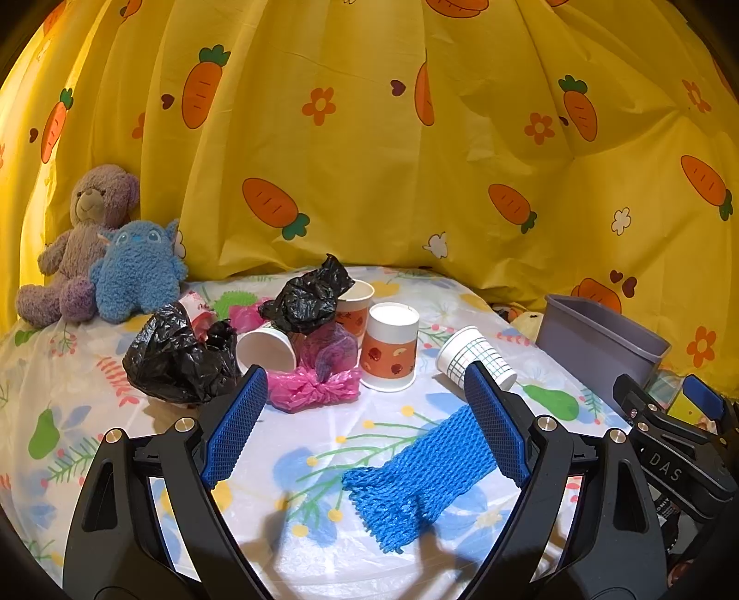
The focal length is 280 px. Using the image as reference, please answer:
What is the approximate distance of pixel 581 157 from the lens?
0.51m

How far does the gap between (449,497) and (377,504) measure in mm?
58

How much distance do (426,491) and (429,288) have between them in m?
0.40

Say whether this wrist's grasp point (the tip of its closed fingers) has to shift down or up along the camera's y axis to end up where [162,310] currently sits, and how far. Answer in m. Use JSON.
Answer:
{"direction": "up", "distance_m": 0.020}

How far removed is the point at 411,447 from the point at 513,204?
62.3cm

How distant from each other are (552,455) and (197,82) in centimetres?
64.7

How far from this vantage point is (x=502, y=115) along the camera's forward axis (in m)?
0.50

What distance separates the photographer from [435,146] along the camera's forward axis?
18.25 inches

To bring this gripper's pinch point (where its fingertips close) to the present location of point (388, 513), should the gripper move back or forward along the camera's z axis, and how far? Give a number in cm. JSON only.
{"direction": "forward", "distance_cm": 2.3}

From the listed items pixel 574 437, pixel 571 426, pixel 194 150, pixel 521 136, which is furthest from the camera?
pixel 521 136

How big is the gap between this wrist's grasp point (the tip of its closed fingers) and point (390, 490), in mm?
122

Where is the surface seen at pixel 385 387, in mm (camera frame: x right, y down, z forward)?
(21, 101, 294)

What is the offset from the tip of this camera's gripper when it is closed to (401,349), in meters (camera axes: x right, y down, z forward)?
(0.036, 0.021, 0.151)

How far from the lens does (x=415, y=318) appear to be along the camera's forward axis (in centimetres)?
28.9

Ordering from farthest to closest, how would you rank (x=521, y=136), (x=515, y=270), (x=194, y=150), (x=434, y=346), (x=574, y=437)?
(x=515, y=270) → (x=521, y=136) → (x=194, y=150) → (x=434, y=346) → (x=574, y=437)

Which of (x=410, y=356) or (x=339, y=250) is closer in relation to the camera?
(x=410, y=356)

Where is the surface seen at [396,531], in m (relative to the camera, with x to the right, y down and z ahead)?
(0.021, 0.163, 0.141)

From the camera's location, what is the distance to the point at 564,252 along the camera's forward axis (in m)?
0.61

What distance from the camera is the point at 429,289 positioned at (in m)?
0.53

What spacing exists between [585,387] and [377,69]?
608mm

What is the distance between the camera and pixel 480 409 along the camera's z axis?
0.09 m

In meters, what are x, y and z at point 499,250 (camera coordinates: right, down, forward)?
(0.339, -0.111, 0.655)

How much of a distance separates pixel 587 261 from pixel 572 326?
1.137ft

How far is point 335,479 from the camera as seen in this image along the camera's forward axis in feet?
0.61

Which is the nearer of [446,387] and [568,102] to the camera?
[446,387]

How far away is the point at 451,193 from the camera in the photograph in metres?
0.56

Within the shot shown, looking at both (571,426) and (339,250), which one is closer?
(571,426)
